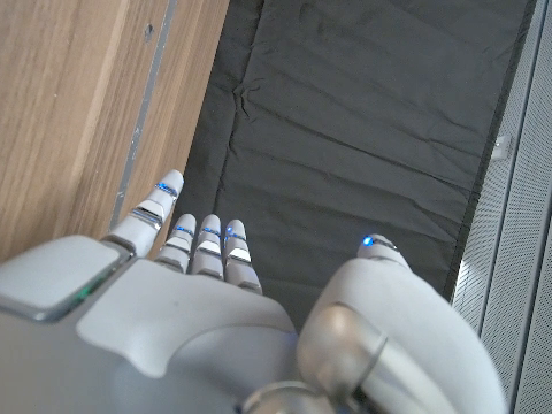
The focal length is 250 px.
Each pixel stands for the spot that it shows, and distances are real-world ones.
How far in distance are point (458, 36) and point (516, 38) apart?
0.17 m

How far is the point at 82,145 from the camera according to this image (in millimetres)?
175

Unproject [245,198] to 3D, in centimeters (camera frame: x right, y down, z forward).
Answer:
(-8.0, -2.0, 64.3)

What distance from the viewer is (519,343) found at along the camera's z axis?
126.3cm

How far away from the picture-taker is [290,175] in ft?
2.24

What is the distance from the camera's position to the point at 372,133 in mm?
757

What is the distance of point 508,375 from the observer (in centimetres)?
126.5

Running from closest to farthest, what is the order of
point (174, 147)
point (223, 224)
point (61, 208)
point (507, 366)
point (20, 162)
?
1. point (20, 162)
2. point (61, 208)
3. point (174, 147)
4. point (223, 224)
5. point (507, 366)

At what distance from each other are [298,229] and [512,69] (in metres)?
0.79

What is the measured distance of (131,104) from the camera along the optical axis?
23.3 cm

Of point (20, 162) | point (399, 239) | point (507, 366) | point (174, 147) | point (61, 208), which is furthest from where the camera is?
point (507, 366)

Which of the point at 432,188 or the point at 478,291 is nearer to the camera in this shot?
the point at 432,188

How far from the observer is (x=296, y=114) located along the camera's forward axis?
68.7cm

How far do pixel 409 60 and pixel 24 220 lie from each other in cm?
93.2

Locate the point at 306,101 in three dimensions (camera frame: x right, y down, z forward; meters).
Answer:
(0.079, -0.260, 0.698)

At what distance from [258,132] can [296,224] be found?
0.799ft

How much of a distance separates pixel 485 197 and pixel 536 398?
3.044 ft

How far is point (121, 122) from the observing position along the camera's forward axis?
22.1cm

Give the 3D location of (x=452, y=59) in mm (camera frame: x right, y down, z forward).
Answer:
(517, -403, 806)

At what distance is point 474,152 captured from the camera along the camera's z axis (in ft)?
2.73

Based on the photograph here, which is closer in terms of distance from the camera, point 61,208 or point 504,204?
point 61,208

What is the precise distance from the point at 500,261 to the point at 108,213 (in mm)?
1813

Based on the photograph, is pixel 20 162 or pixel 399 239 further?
pixel 399 239
